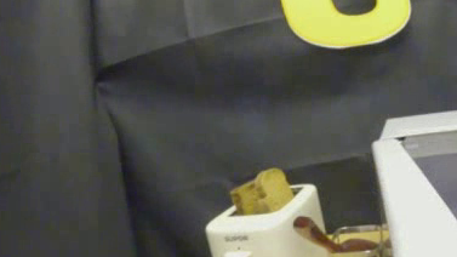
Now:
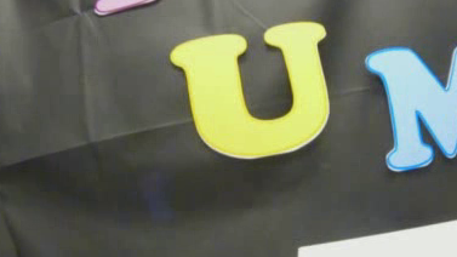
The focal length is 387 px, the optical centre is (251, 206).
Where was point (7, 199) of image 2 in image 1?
[111, 95]
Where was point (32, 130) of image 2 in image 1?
[134, 33]
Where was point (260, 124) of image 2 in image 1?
[347, 18]
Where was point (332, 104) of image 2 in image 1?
[413, 5]
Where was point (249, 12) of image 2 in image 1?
out of view
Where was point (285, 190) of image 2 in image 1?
[374, 80]
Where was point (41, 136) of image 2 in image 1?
[144, 39]
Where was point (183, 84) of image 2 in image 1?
out of view
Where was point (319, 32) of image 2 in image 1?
out of view
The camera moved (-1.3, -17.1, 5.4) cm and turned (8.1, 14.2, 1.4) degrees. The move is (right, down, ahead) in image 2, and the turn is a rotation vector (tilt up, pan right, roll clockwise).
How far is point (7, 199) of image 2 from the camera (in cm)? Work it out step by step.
Match in image 1: (111, 95)
Lens distortion: too large to triangulate
Depth by eye ≈ 79.9 cm
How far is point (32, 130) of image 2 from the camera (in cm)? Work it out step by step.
Match in image 1: (134, 33)
Lens distortion: too large to triangulate
Depth by eye ≈ 80.1 cm
